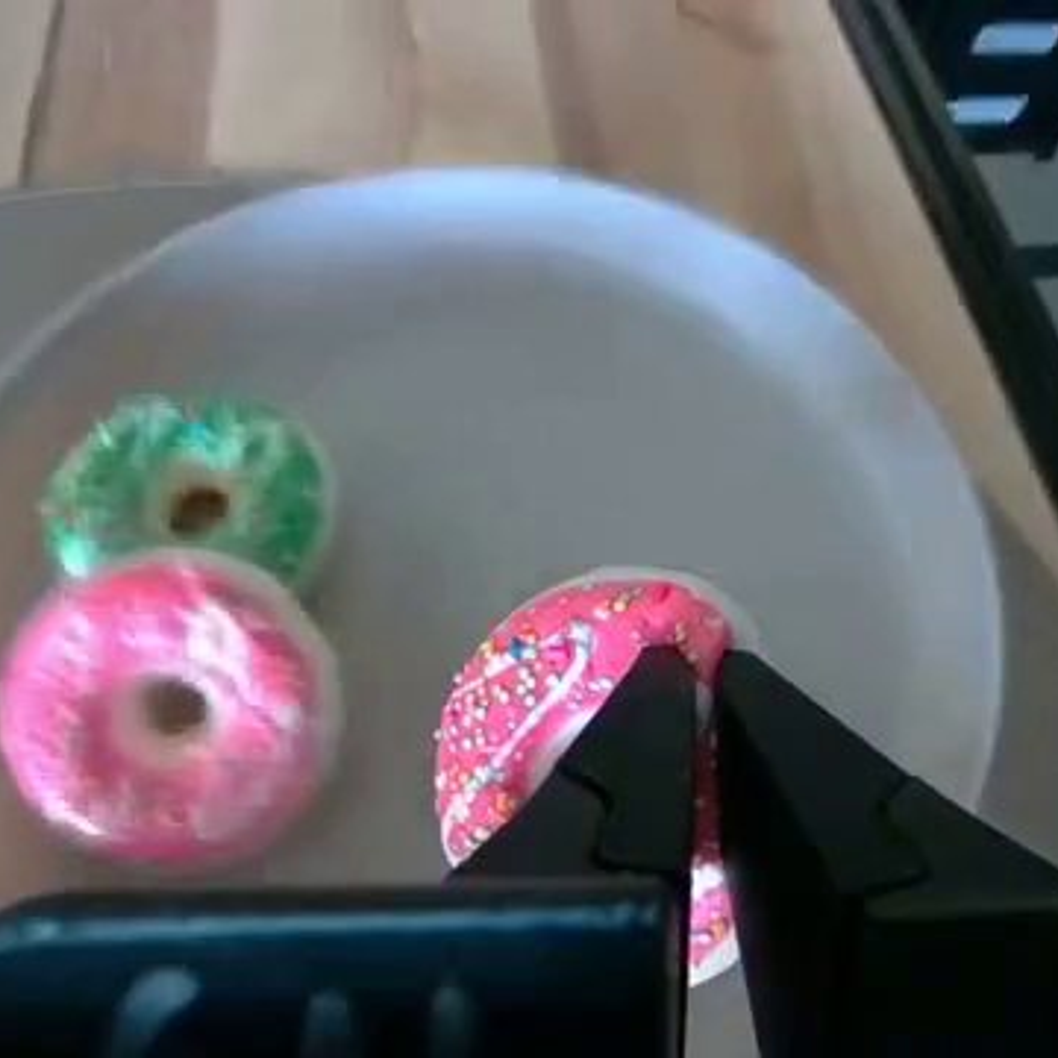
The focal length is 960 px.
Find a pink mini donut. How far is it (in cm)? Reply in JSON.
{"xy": [168, 695], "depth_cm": 14.8}
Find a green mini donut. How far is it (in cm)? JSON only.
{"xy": [195, 471], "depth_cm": 16.7}
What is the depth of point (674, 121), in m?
0.25
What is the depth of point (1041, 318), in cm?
23.2
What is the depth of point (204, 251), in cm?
18.9
